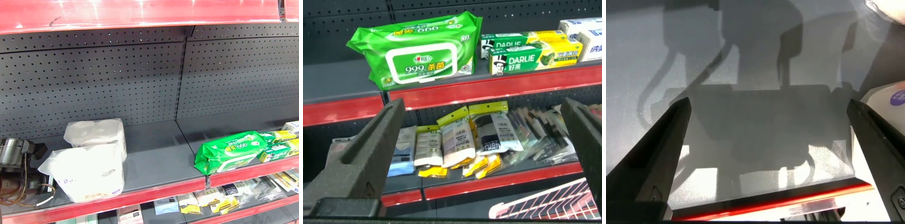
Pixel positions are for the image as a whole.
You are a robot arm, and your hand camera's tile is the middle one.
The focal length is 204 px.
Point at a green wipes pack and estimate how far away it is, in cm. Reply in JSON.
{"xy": [420, 46], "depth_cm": 33.9}
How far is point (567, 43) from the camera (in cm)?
41.6
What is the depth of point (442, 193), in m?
0.844
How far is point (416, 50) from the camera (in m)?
0.341
